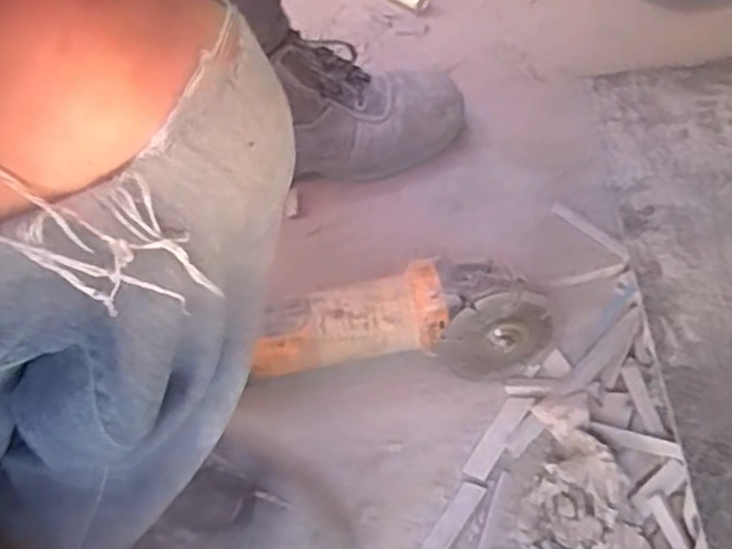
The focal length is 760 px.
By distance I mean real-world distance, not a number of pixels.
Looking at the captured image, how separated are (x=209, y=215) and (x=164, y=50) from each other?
5.3 cm

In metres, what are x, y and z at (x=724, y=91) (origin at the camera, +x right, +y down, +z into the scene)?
(0.369, -0.188, 0.775)

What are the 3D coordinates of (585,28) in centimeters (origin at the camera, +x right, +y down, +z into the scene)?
(25.9, -29.1, 89.8)

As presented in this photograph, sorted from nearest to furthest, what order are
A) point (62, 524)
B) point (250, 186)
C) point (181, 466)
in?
point (250, 186) < point (181, 466) < point (62, 524)

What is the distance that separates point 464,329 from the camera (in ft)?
2.06

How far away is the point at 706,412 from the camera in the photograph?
0.50m

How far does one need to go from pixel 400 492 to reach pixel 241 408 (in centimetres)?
15.3

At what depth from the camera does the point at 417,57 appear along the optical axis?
0.90m

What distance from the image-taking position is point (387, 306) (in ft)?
2.09

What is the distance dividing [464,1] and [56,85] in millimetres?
799

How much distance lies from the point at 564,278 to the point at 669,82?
10.40 inches

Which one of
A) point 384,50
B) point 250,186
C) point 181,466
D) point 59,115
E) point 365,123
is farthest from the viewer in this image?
point 384,50

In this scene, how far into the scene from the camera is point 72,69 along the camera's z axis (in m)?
0.21

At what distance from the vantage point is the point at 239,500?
54.7 cm

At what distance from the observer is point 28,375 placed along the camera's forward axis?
12.47 inches

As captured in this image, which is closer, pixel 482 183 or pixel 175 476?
pixel 175 476

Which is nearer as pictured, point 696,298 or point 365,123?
point 696,298

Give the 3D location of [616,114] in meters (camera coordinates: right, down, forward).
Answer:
(0.259, -0.166, 0.785)

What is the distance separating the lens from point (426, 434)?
64.7cm

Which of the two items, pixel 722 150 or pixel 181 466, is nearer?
pixel 181 466

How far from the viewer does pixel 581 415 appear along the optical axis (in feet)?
1.98

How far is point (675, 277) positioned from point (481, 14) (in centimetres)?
46.9

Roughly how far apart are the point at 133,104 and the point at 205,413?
0.20 m
